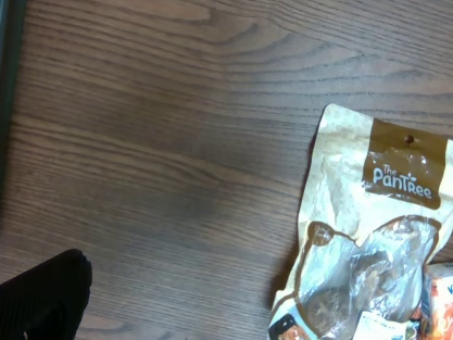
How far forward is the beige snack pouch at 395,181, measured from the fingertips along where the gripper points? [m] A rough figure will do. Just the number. 0.18
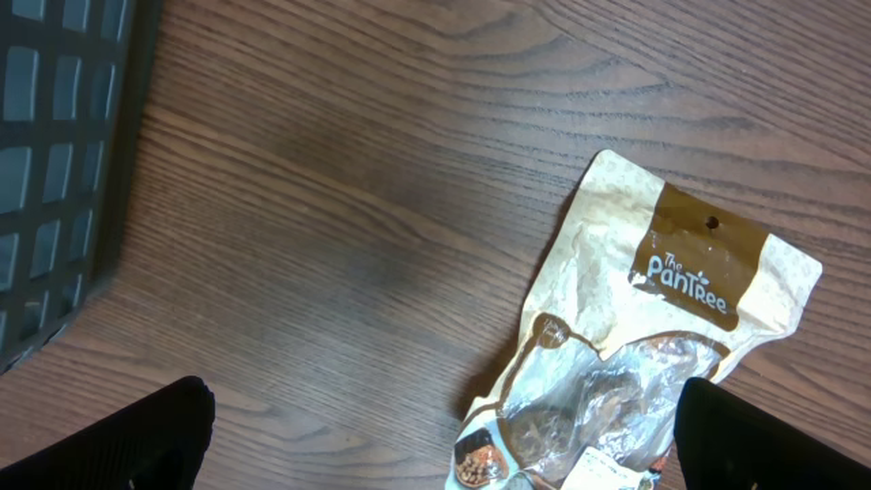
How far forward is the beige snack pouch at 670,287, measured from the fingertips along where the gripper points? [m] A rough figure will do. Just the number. 0.14
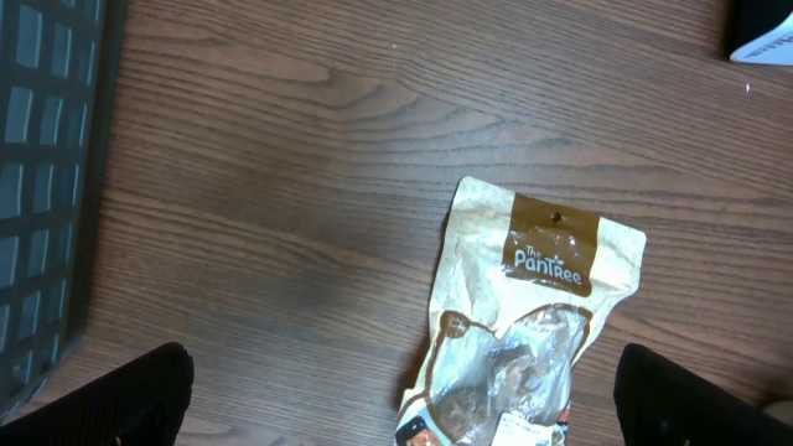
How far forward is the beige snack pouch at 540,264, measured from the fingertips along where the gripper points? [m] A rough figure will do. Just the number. 0.18
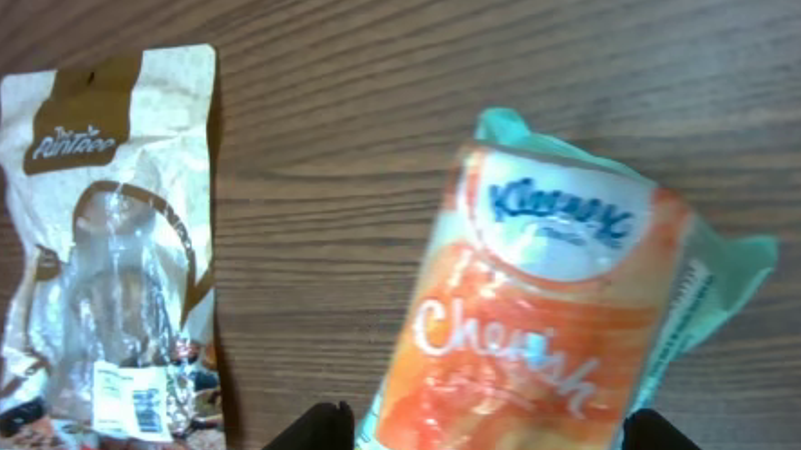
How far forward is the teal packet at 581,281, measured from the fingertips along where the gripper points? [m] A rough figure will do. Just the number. 0.03
